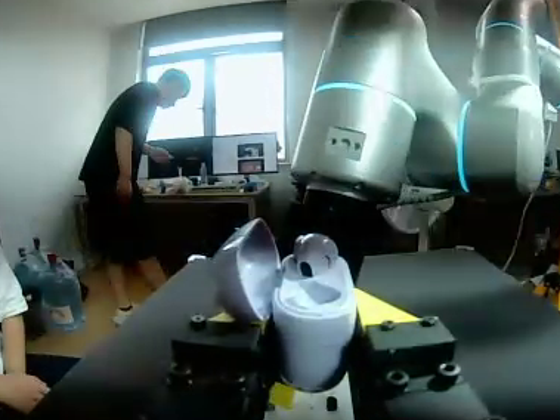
How far from the camera would you say the surface at (169, 224) is (metres)? Round it. About 3.0 meters from the camera.
Estimate the camera's range to the surface at (300, 9). Answer in metres. Round it. Roughly 2.6 meters.
Checking: how far is the surface at (59, 164) from my camera right now (metres)? Round it. Roughly 2.2 meters from the viewpoint.
How much more distant from the viewpoint is the surface at (82, 55) than the surface at (59, 283) (metres)? Round it. Approximately 0.8 meters.
Range to the surface at (77, 132) (metres)? Round it. Approximately 2.4 meters.
Is the surface at (83, 367) at less than 0.2 meters from the camera? Write 1 for yes and 0 for no. 0
Tell me how far it is between the surface at (59, 283) and the surface at (82, 55). Answer in metres. Round it. Somewhere around 2.1 meters.
